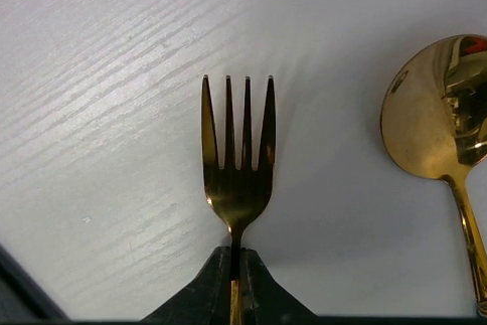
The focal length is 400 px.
If the robot visits the gold fork at pixel (238, 192) first and then the gold spoon at pixel (450, 102), which way does it travel between them, left or right?
right
Suppose the gold fork at pixel (238, 192) leans over sideways onto the gold spoon at pixel (450, 102). Which side of the gold fork at pixel (238, 192) should be propped, left or right, camera's view?
right
